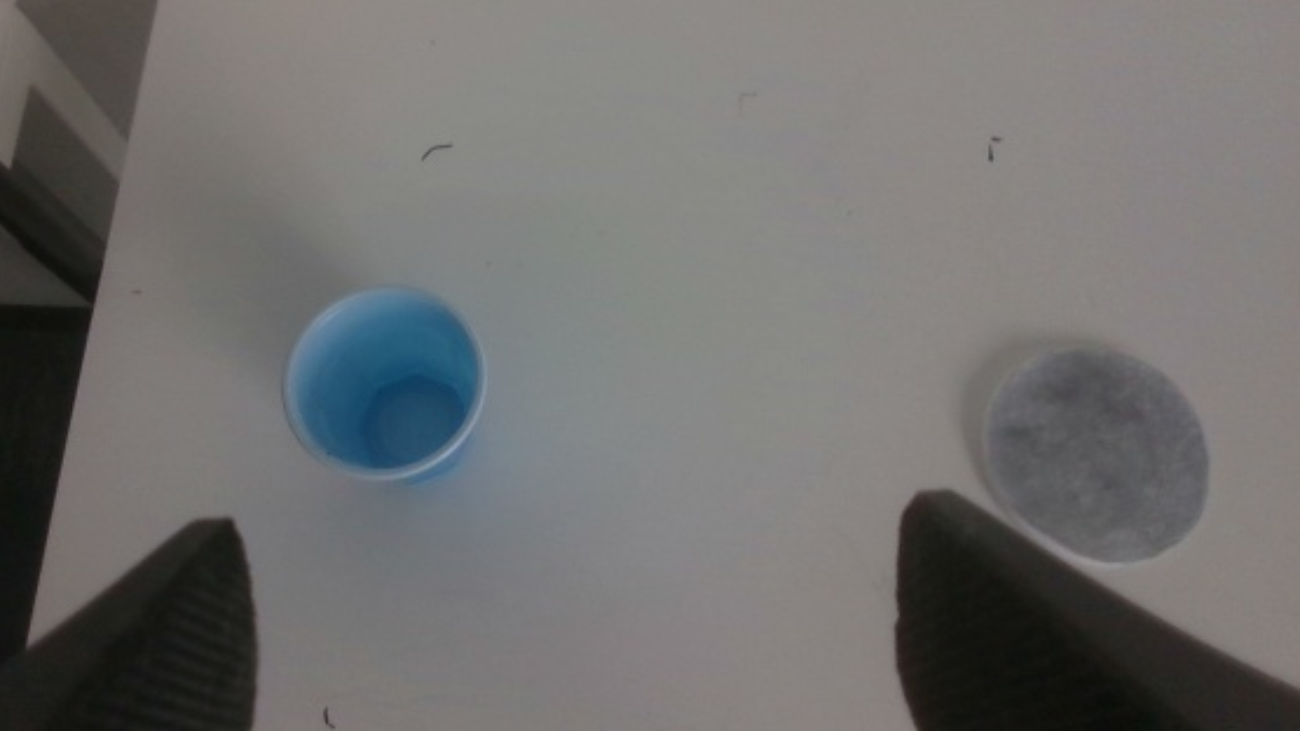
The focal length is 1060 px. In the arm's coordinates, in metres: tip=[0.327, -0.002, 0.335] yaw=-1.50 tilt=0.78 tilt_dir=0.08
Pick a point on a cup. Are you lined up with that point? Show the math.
Cup: at (387, 357)
Going straight down, the gripper lands at: (586, 700)
Offset right in the picture ≈ -0.073 m
Offset up in the picture ≈ 0.129 m
Picture right, in the arm's axes = (cos(yaw), sin(yaw)) = (cos(-1.50), sin(-1.50)) = (0.071, -0.997)
Picture up, in the arm's axes = (-sin(yaw), cos(yaw)) = (0.997, 0.071)
Move = offset right * picture right + offset up * picture up = -0.073 * (0.071, -0.997) + 0.129 * (0.997, 0.071) = (0.123, 0.082) m
Target = tip + move = (0.327, -0.002) + (0.123, 0.082) = (0.450, 0.080) m
Length of the move = sqrt(0.123^2 + 0.082^2) = 0.148 m
Lined up (within 0.02 m)? 0.148 >= 0.02, so no
